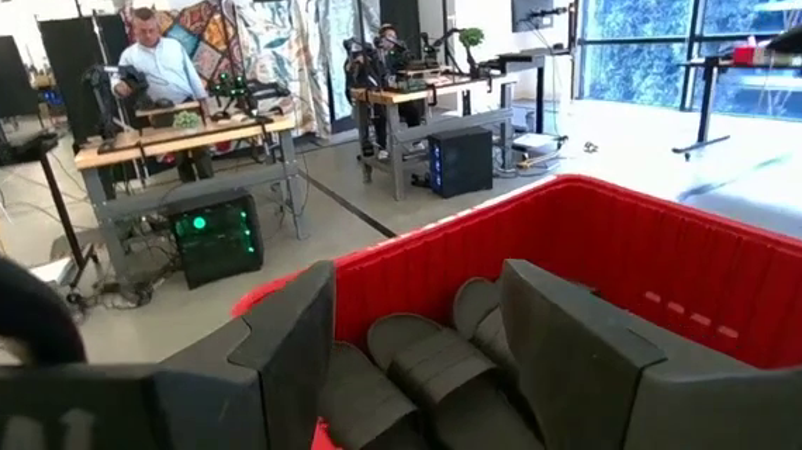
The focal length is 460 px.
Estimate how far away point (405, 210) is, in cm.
354.1
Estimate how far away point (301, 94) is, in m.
4.929
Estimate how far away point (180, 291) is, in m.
2.749
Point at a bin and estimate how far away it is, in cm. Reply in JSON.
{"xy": [718, 279], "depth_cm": 57.2}
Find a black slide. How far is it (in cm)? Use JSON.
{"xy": [367, 409], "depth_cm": 42.5}
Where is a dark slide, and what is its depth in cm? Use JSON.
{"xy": [439, 370], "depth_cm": 46.0}
